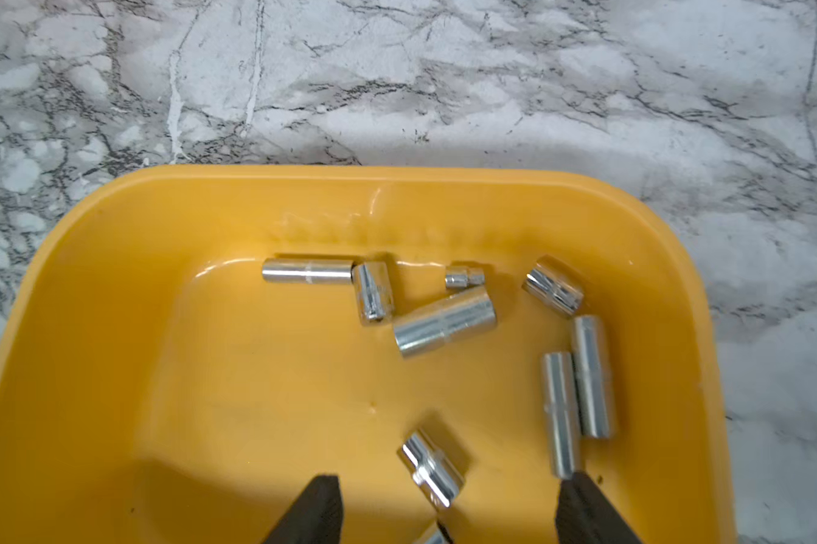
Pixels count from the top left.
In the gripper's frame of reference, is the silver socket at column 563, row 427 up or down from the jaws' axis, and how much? down 0.04 meters
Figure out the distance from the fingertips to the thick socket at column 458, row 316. ~0.09 meters
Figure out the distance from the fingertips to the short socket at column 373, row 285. ~0.11 meters
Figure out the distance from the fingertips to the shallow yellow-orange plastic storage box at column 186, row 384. ~0.17 meters
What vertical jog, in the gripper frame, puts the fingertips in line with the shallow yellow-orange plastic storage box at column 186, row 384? down 0.05 meters
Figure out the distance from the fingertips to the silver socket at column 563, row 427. ~0.09 meters
